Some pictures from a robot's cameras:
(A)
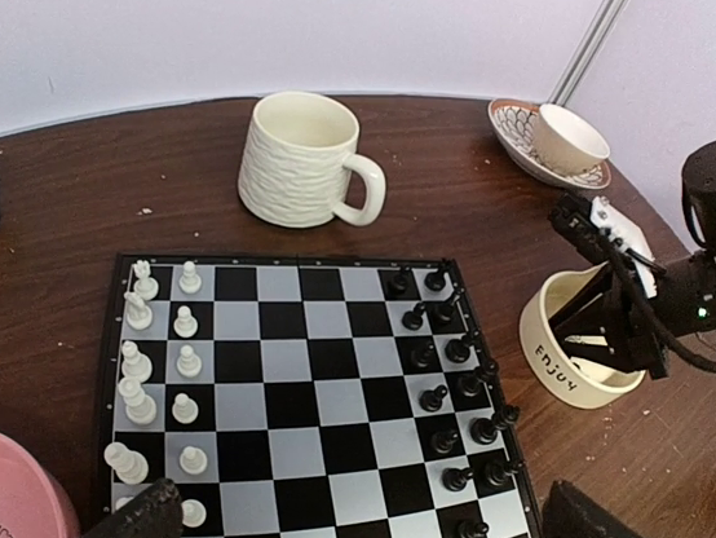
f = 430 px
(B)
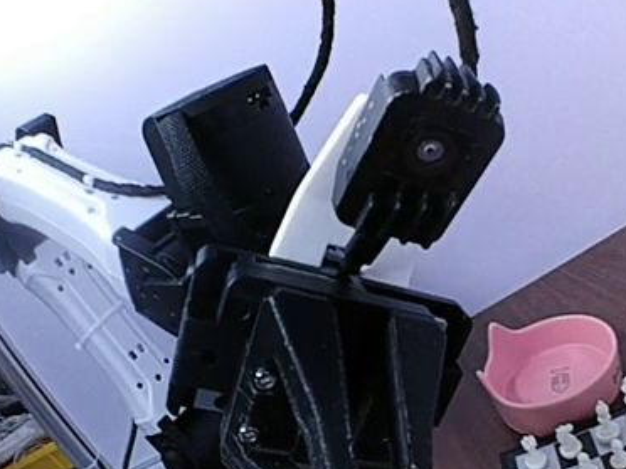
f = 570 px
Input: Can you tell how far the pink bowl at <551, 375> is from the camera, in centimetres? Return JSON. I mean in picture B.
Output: {"value_cm": 49.1}
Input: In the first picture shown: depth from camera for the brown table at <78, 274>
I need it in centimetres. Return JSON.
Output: {"value_cm": 29.3}
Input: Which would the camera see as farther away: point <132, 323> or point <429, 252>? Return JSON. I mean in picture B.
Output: {"value": "point <429, 252>"}
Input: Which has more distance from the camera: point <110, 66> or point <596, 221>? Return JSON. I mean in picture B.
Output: {"value": "point <596, 221>"}
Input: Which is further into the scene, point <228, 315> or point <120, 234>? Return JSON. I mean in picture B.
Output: {"value": "point <120, 234>"}
